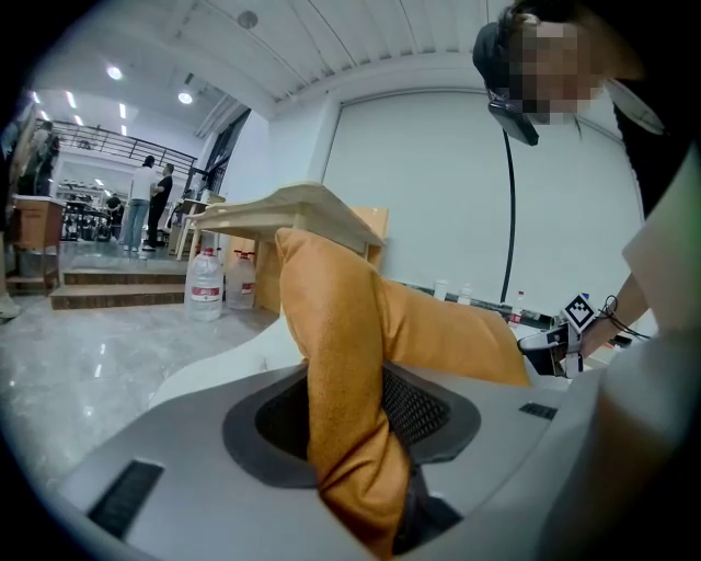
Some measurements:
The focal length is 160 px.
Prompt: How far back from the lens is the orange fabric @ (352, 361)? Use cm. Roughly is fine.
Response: 10 centimeters.

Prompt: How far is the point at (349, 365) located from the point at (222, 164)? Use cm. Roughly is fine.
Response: 564 centimeters.

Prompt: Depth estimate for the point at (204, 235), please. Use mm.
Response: 1900 millimeters.

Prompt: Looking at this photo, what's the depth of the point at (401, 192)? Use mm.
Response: 1238 millimeters.

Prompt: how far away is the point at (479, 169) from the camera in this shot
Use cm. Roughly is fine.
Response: 95 centimeters.

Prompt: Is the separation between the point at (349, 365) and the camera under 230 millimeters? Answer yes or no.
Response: Yes.

